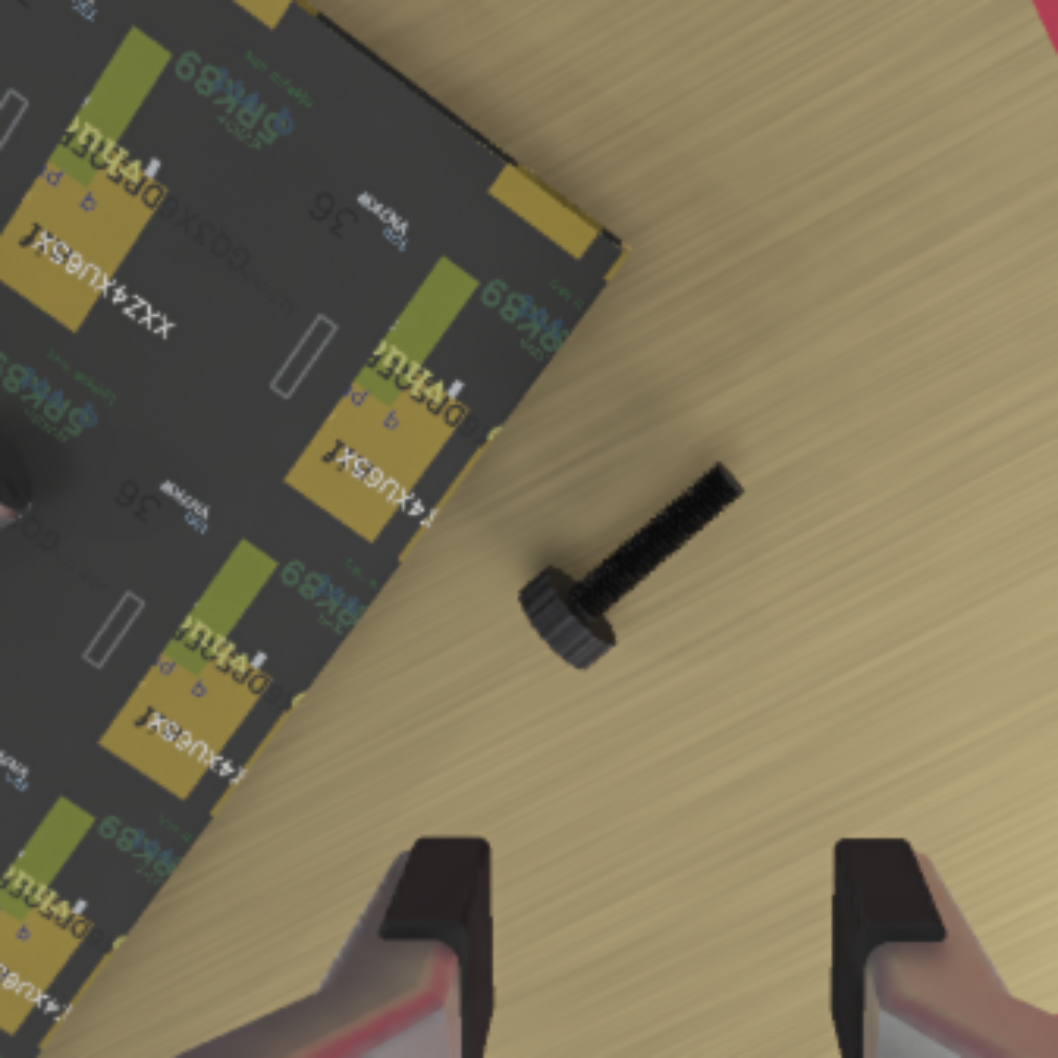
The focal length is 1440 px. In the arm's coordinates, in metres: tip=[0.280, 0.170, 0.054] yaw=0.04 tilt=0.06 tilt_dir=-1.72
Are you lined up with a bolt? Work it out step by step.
Bolt: at (585, 598)
Going straight down, the gripper lands at: (669, 549)
Gap right in the image ≈ -0.015 m
Gap up in the image ≈ -0.005 m
Image right, in the arm's axes = (cos(yaw), sin(yaw)) = (cos(0.04), sin(0.04)) = (0.999, 0.040)
Image up, in the arm's axes = (-sin(yaw), cos(yaw)) = (-0.040, 0.999)
Move = gap right × image right + gap up × image up = -0.015 × (0.999, 0.040) + (-0.005) × (-0.040, 0.999) = (-0.015, -0.006) m
New position = tip + move = (0.280, 0.170) + (-0.015, -0.006) = (0.265, 0.164) m
Distance to move = √((-0.015)² + (-0.006)²) = 0.016 m
Lined up (within 0.02 m)? 0.016 < 0.02, so yes
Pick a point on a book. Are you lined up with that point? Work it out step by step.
Book: at (155, 375)
Going straight down, the gripper lands at: (669, 549)
Gap right in the image ≈ -0.088 m
Gap up in the image ≈ 0.037 m
Image right, in the arm's axes = (cos(yaw), sin(yaw)) = (cos(0.04), sin(0.04)) = (0.999, 0.040)
Image up, in the arm's axes = (-sin(yaw), cos(yaw)) = (-0.040, 0.999)
Move = gap right × image right + gap up × image up = -0.088 × (0.999, 0.040) + 0.037 × (-0.040, 0.999) = (-0.089, 0.033) m
New position = tip + move = (0.280, 0.170) + (-0.089, 0.033) = (0.191, 0.203) m
Distance to move = √((-0.089)² + 0.033²) = 0.095 m
Lined up (within 0.02 m)? 0.095 ≥ 0.02, so no
